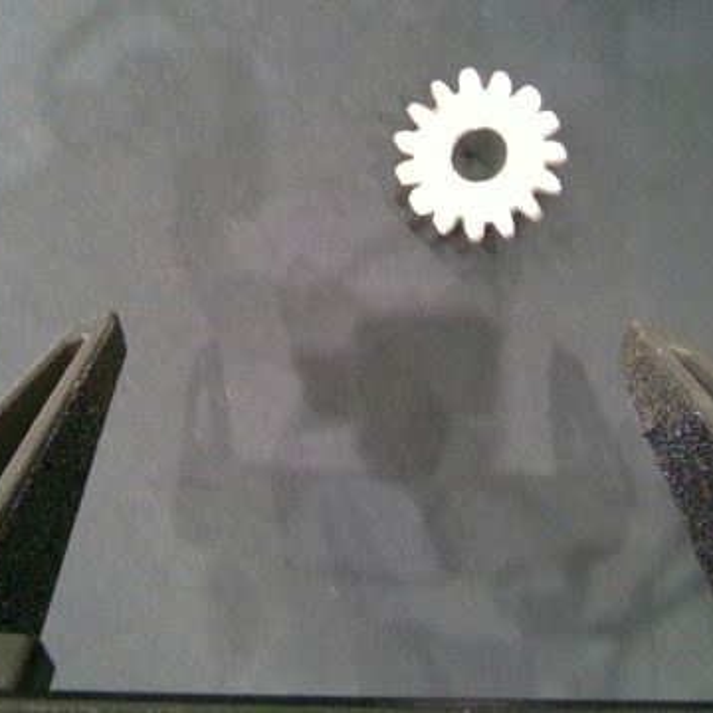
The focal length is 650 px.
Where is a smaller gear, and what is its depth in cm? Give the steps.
Position in the image: (480, 149)
Opposite edges: (422, 215), (539, 97)
Size in the image = √((539 - 422)² + (215 - 97)²) = 166 px
Physical size ≈ 4.2 cm
Depth = focal length · physical size / size in the image = 650 · 4.2 / 166 = 16.4 cm
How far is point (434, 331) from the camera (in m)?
0.189
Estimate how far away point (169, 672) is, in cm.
19.6
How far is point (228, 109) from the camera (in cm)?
18.9
